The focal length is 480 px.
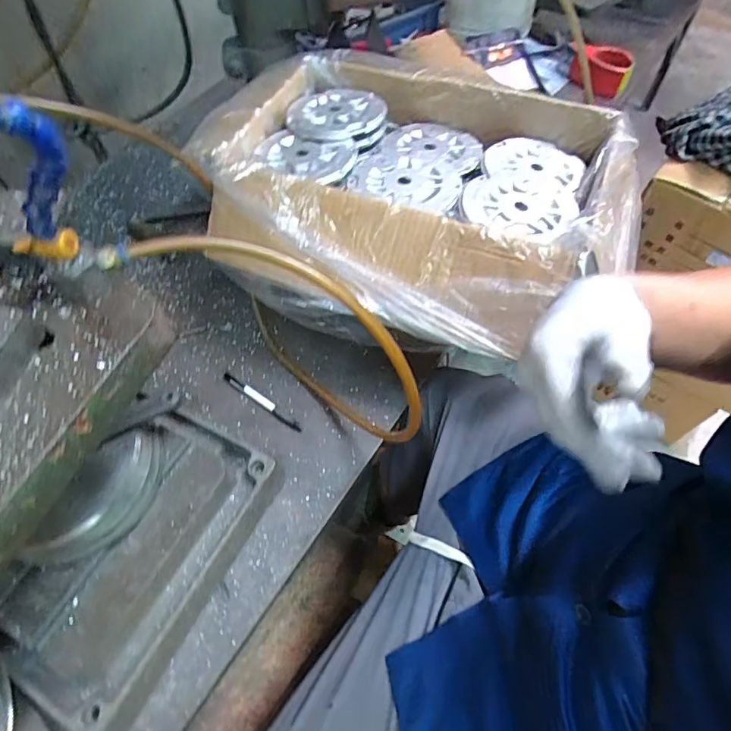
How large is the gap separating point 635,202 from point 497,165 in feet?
0.586

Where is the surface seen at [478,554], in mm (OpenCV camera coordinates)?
(115, 191, 481)

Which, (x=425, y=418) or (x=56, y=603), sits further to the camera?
(x=425, y=418)

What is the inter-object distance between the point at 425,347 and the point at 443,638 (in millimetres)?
303

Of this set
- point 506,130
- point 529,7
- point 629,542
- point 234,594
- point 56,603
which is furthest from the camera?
point 529,7

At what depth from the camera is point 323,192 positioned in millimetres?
535

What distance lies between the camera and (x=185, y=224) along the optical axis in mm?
828

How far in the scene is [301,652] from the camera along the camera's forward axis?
2.661 ft

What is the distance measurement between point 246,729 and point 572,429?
72.6cm

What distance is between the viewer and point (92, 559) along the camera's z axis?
0.478 metres

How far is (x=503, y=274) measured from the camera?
0.491m

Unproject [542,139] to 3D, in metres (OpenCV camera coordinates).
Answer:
(0.234, -0.299, 0.630)

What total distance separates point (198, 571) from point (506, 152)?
0.617m

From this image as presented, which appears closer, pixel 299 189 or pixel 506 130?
pixel 299 189

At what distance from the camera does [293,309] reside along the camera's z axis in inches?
22.81

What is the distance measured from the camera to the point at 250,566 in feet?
1.771

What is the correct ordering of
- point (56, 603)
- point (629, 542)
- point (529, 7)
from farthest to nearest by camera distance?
point (529, 7) > point (56, 603) > point (629, 542)

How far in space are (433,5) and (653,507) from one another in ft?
3.548

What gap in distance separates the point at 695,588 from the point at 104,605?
1.638 feet

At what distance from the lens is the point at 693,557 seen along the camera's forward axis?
25.2 cm

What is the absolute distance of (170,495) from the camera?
50.9 centimetres

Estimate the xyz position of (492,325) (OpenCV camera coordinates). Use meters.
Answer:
(0.134, -0.042, 0.500)

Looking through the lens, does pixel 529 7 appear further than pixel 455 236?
Yes
